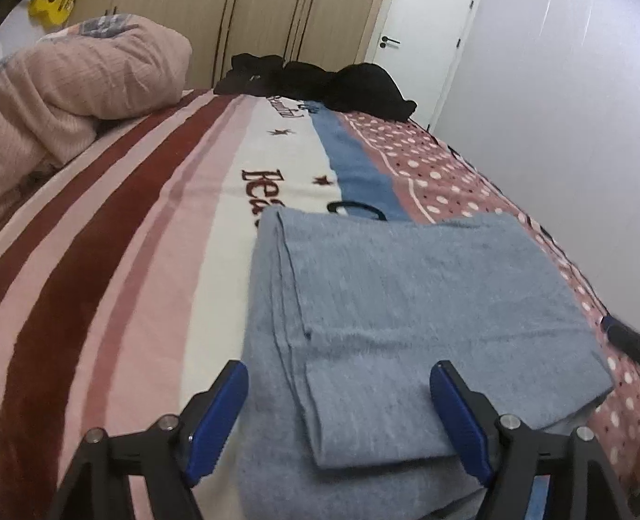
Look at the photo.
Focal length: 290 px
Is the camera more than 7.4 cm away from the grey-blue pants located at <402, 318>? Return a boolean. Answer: true
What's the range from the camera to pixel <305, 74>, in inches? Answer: I'd estimate 31.3 in.
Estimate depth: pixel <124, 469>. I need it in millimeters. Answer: I'd estimate 50 mm.
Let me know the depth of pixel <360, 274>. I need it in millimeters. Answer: It's roughly 175 mm from the lens.
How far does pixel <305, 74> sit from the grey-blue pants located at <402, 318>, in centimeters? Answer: Somewhere around 91.2 cm.
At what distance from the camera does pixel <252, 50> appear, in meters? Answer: 1.377 m, roughly.
